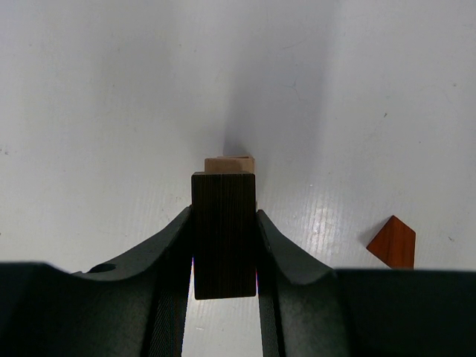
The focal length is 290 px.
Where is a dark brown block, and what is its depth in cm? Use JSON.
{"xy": [224, 197], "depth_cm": 13.4}
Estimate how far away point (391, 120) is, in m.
0.270
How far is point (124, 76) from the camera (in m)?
0.270
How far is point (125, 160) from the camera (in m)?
0.278
